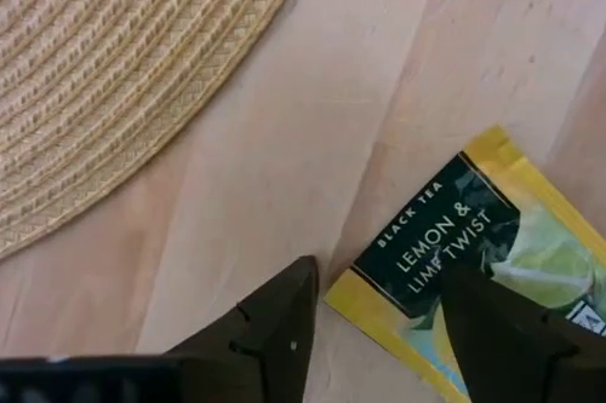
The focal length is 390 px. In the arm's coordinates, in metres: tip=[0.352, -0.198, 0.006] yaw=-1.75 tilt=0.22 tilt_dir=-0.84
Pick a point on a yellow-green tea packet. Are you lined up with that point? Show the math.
Yellow-green tea packet: at (489, 218)
Where the gripper would land: (381, 276)
Error right in the picture ≈ 0.025 m
Error up in the picture ≈ 0.018 m
Picture right, in the arm's axes = (cos(yaw), sin(yaw)) = (cos(-1.75), sin(-1.75)) = (-0.178, -0.984)
Picture up, in the arm's axes = (-sin(yaw), cos(yaw)) = (0.984, -0.178)
Move = error right * picture right + error up * picture up = 0.025 * (-0.178, -0.984) + 0.018 * (0.984, -0.178) = (0.013, -0.028) m
Target = tip + move = (0.352, -0.198) + (0.013, -0.028) = (0.365, -0.226) m
Length of the move = sqrt(0.013^2 + (-0.028)^2) = 0.031 m
Lined up (within 0.02 m)? 0.031 >= 0.02, so no
